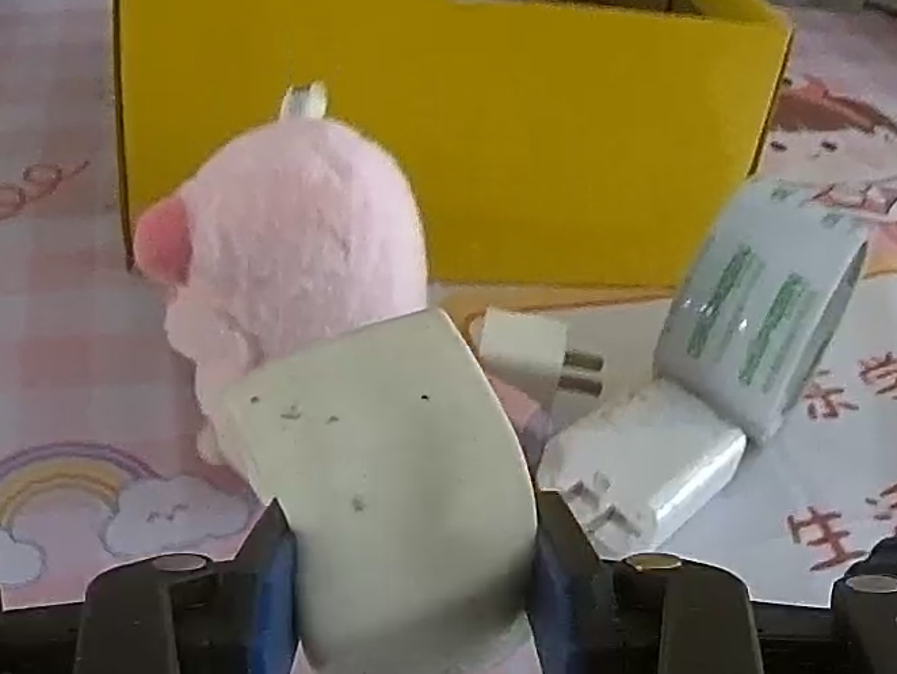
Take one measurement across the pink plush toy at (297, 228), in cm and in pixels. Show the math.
Actual size ≈ 7.1 cm
Edge pixels: (168, 294), (403, 176)
Apparent size = √((403 - 168)² + (294 - 176)²) = 263 px
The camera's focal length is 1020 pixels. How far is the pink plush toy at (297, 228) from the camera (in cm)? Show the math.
Depth = focal length · actual size / apparent size = 1020 · 7.1 / 263 = 27.5 cm
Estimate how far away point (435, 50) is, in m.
0.335
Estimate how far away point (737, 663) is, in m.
0.079
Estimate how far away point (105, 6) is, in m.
0.584
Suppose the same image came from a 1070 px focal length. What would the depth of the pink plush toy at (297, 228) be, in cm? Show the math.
Depth = focal length · actual size / apparent size = 1070 · 7.1 / 263 = 28.9 cm
